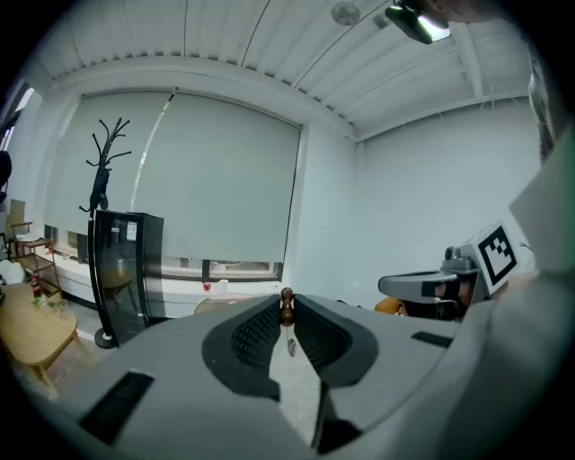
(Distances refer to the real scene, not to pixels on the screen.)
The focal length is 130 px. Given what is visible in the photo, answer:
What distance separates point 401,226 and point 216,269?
2.450 meters

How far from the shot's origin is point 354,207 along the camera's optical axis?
1985mm

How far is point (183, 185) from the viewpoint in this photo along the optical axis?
44.16 inches

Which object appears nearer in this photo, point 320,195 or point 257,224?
point 257,224

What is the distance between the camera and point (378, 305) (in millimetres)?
982

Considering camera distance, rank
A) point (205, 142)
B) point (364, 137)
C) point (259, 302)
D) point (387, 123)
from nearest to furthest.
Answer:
1. point (259, 302)
2. point (205, 142)
3. point (387, 123)
4. point (364, 137)

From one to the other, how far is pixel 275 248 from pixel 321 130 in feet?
5.734

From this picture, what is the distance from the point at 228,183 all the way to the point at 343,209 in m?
1.539

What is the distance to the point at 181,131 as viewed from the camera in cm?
104.3

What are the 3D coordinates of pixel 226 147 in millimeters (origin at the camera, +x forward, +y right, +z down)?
(1292, -671, -907)

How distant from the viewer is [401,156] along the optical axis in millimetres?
1435

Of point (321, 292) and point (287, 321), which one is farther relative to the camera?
point (321, 292)

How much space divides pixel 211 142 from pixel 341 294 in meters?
2.668

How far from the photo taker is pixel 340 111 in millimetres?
1614

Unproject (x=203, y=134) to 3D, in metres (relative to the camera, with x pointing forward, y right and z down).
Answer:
(1.156, -0.916, -1.042)

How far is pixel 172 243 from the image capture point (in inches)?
43.17

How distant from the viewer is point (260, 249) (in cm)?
152.6
